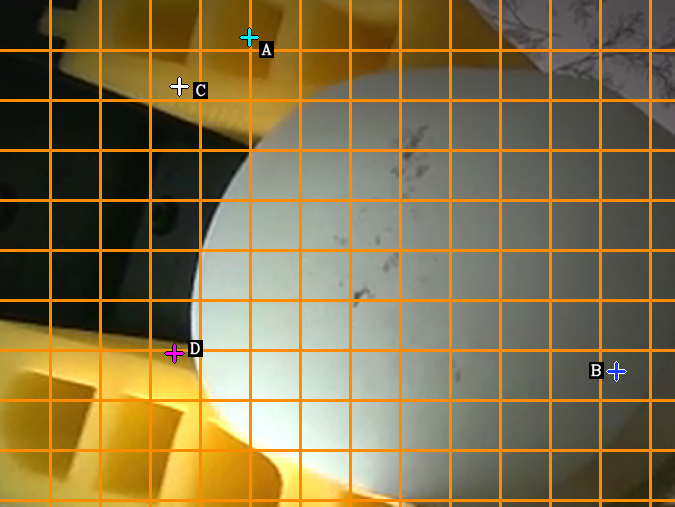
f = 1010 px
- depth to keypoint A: 13 cm
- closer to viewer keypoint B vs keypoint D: keypoint B
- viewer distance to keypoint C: 13 cm
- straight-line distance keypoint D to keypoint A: 4 cm
